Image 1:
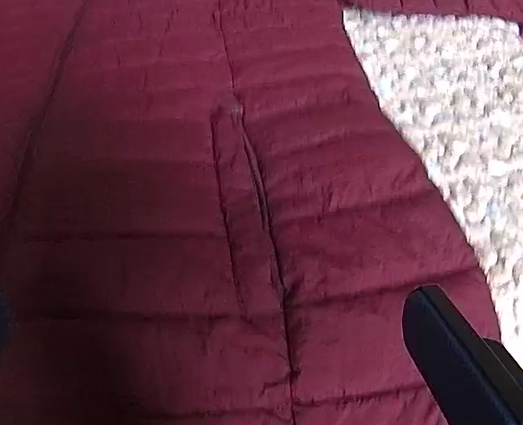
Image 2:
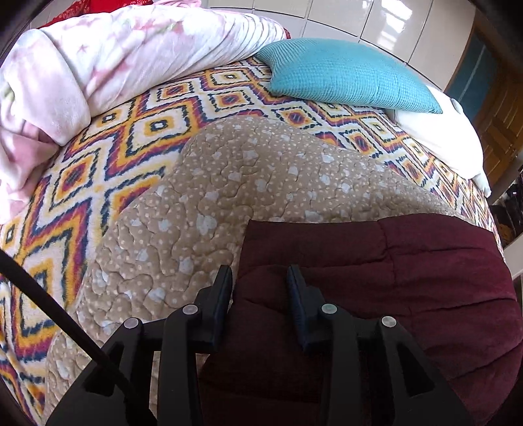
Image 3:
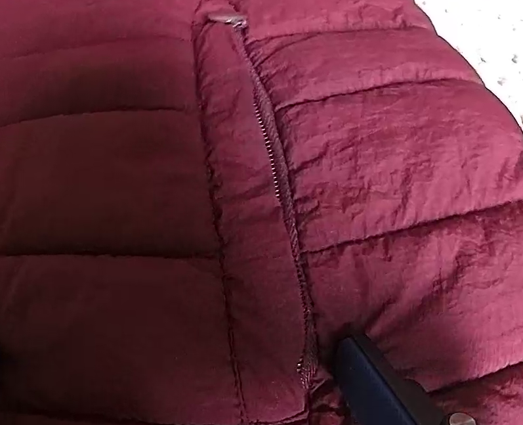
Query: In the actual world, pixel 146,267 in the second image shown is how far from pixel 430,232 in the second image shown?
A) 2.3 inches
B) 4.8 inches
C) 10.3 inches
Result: C
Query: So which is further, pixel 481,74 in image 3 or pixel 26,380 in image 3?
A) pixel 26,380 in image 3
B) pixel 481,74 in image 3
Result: B
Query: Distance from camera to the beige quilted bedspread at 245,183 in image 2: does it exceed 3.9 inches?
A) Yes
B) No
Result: A
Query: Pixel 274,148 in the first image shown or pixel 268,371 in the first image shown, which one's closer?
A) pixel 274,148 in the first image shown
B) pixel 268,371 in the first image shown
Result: B
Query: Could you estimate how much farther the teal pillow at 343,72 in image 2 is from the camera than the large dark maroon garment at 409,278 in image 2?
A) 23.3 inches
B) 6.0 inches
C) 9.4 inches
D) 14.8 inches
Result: B
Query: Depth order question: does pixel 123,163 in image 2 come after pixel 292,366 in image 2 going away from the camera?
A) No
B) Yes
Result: B
